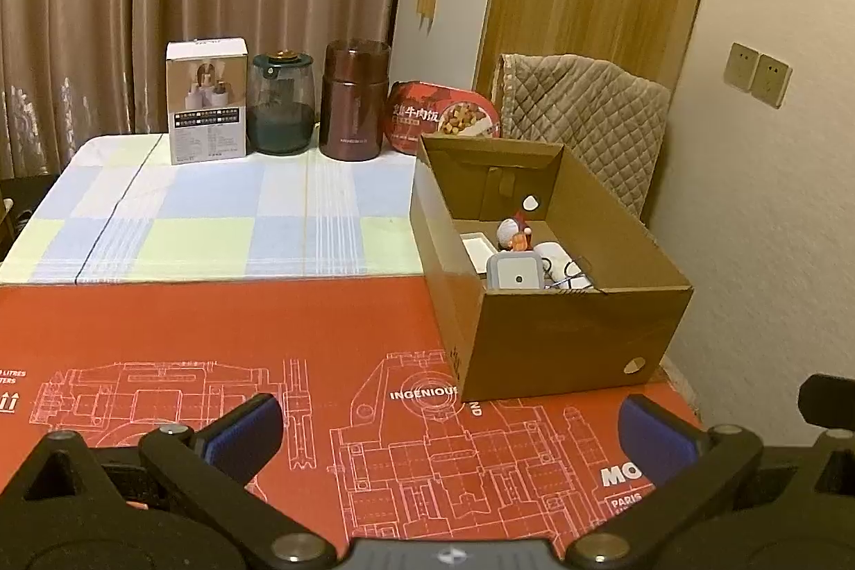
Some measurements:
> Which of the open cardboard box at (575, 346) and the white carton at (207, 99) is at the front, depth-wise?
the open cardboard box
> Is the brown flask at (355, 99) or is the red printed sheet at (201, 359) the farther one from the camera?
the brown flask
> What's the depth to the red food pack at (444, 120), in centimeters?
~87.4 cm
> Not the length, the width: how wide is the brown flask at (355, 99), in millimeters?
~104 mm
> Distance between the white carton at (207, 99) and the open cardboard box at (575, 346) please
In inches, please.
~25.9 in
